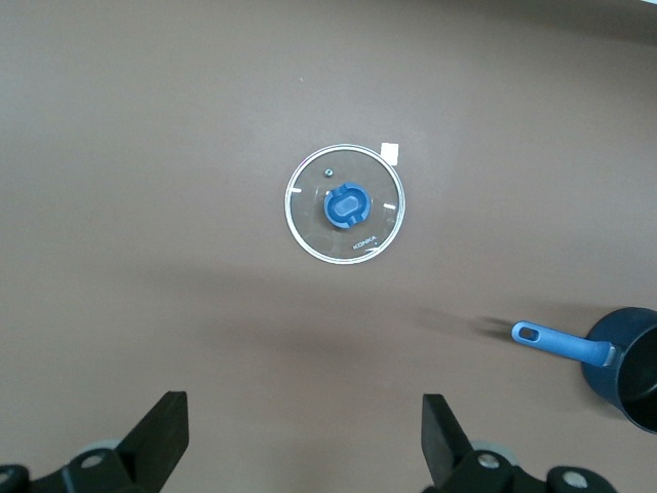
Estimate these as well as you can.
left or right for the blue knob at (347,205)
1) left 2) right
2
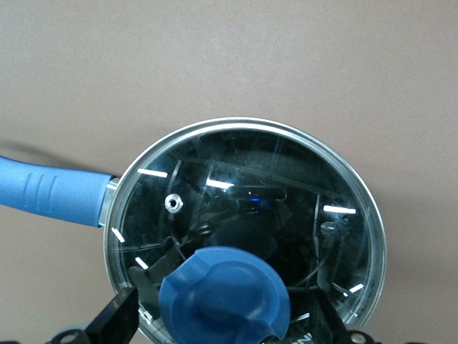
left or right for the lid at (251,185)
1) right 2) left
1
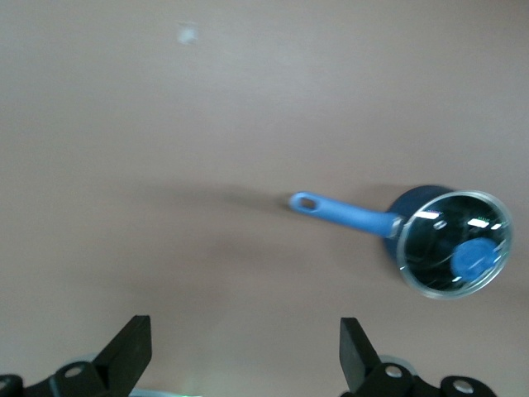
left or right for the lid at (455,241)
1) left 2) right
2
